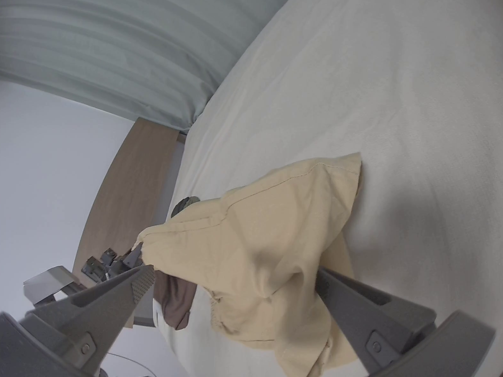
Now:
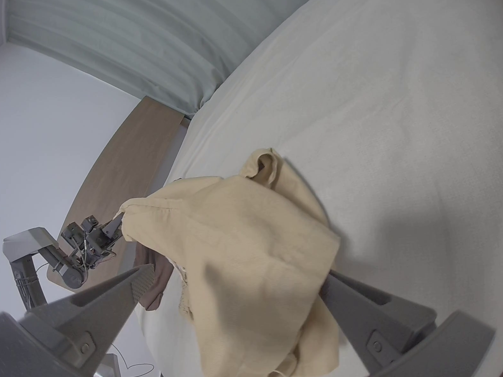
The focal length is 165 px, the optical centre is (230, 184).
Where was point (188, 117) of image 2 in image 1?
[183, 132]
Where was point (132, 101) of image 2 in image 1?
[126, 124]
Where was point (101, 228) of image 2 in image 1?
[122, 260]
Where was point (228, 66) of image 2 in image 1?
[216, 78]
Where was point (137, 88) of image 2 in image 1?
[129, 111]
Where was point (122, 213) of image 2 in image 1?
[141, 243]
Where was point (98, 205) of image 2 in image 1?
[108, 231]
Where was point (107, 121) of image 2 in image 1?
[104, 147]
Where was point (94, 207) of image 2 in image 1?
[105, 234]
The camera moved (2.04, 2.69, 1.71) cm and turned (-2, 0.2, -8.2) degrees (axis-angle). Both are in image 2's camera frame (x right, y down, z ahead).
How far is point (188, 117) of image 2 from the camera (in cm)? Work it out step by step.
Same point in image 1: (183, 132)
Lens distortion: small
Without the rotation = (183, 132) rotated by (2, -0.2, 8.2) degrees = (190, 119)
Parallax in x = 190 - 188 = 2 px, too small to triangulate
Depth ≈ 139.9 cm
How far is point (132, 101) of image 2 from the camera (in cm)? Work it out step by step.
Same point in image 1: (126, 124)
Lens distortion: too large to triangulate
Depth ≈ 123.5 cm
